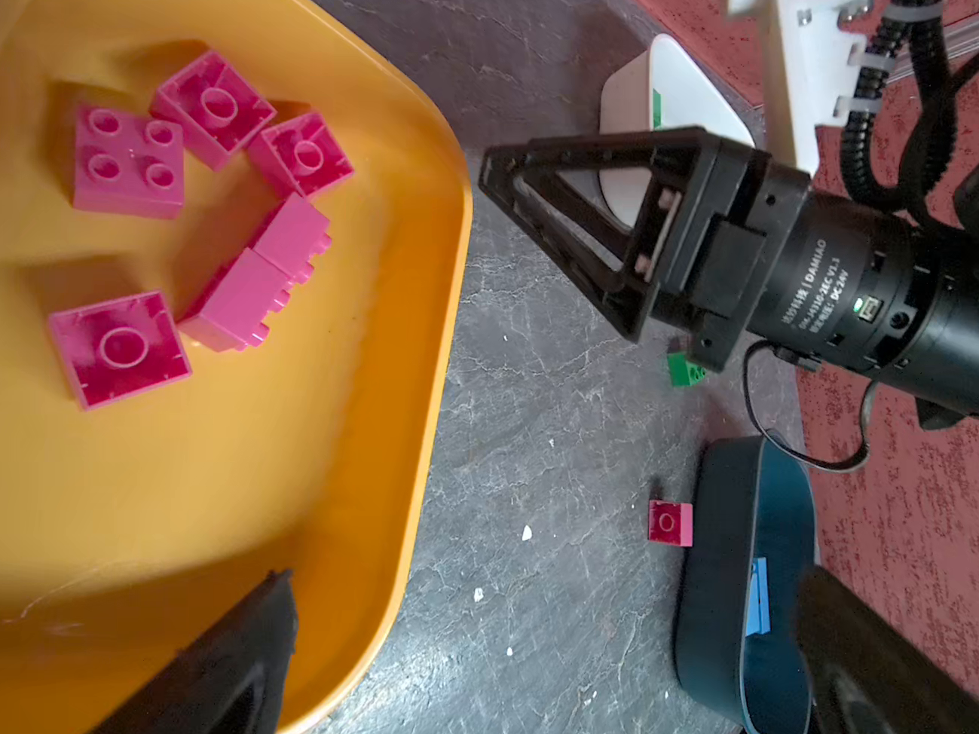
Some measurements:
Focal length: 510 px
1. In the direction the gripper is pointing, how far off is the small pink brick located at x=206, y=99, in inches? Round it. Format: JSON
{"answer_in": 7}
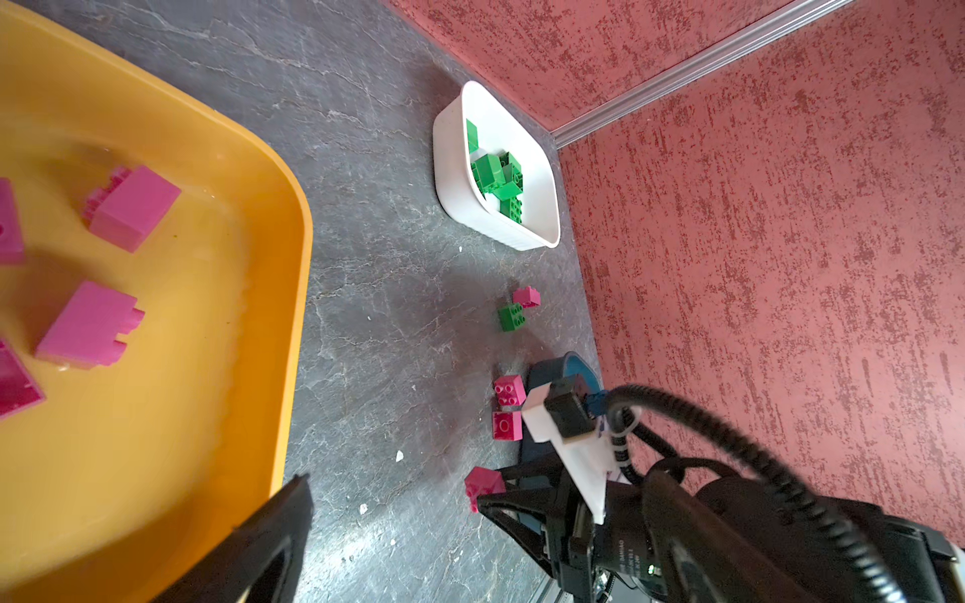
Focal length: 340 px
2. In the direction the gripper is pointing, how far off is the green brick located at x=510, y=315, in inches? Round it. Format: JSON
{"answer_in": 14}
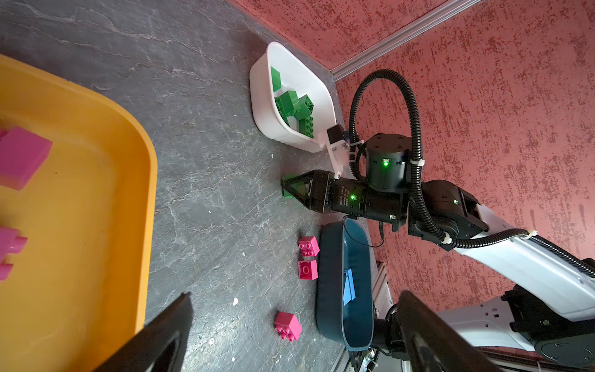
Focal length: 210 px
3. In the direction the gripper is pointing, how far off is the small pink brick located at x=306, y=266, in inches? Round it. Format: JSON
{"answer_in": 9}
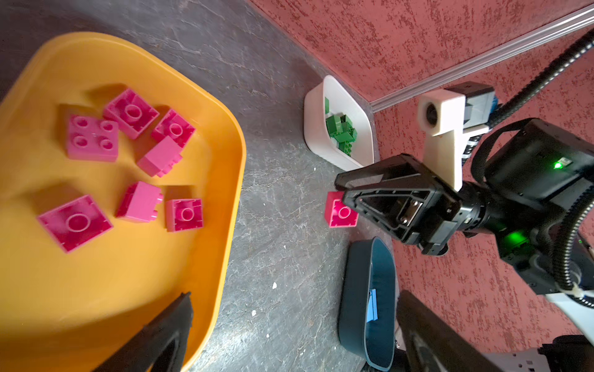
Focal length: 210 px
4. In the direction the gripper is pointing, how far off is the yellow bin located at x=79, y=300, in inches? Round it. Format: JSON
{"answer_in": 2}
